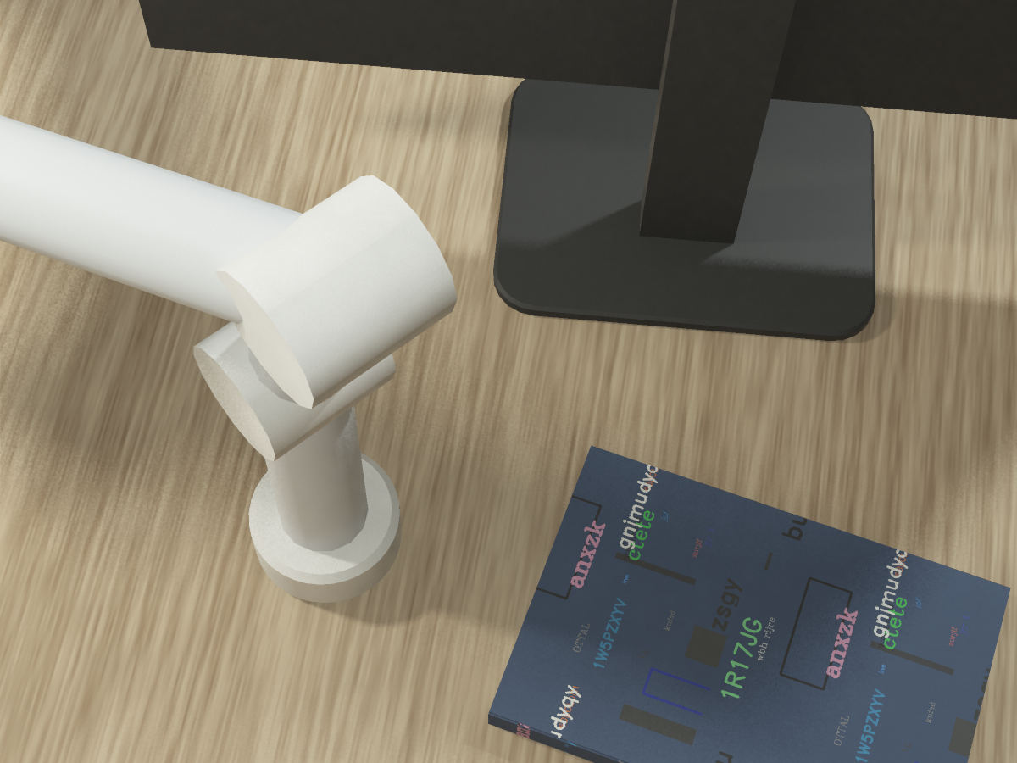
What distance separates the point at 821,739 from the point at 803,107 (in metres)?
0.394

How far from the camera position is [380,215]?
23.86 inches

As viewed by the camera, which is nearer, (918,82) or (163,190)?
(163,190)

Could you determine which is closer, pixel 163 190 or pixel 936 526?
pixel 163 190

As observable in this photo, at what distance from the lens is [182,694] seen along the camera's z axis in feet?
2.893

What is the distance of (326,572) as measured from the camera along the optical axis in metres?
0.877

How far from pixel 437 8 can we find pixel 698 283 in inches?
8.91

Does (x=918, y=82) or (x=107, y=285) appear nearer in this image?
(x=918, y=82)

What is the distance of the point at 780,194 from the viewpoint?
1017mm

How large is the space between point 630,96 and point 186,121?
27.0 centimetres

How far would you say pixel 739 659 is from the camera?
2.877 feet

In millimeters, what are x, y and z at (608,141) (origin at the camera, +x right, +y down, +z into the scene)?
(60, -144, 1032)

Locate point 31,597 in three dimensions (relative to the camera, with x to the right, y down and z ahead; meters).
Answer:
(-0.250, 0.113, 0.904)

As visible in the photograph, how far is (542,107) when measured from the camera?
104.3 centimetres

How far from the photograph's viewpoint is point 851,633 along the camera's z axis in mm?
885

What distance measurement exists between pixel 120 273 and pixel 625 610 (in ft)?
1.180

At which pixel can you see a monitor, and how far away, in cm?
(703, 139), 91.3 cm

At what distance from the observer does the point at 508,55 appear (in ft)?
2.975
